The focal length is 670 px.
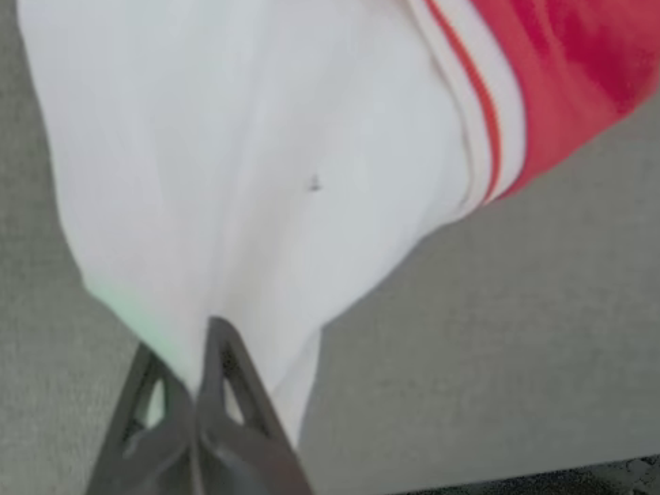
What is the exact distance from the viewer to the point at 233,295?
11.4 cm

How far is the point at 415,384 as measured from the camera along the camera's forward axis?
0.201 meters

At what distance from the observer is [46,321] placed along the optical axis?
161 mm

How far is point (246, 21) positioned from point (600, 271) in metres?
0.138

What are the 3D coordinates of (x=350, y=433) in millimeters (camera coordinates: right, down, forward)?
(5, 53, 198)

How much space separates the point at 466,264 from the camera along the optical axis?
7.80 inches

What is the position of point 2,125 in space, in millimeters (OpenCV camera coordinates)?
(-78, -29, 149)

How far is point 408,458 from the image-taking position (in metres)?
0.207

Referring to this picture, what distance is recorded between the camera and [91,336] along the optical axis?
16.6cm

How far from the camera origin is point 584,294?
214 millimetres

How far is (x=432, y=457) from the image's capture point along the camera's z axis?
8.22 inches

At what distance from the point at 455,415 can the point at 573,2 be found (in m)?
0.116

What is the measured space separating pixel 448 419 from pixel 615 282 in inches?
2.52

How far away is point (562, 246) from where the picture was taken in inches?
8.18

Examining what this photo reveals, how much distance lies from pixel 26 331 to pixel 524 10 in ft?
0.458

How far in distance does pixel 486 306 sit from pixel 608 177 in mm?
51

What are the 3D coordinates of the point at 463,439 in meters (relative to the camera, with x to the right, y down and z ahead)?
(0.038, 0.057, 0.211)
